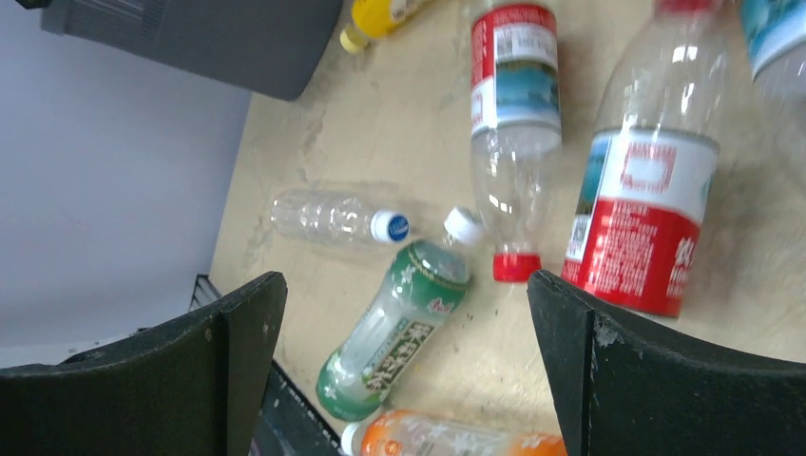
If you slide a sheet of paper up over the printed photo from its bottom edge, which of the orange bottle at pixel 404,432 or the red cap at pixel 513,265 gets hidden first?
the orange bottle

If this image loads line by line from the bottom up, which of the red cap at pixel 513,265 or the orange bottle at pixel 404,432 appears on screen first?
the orange bottle

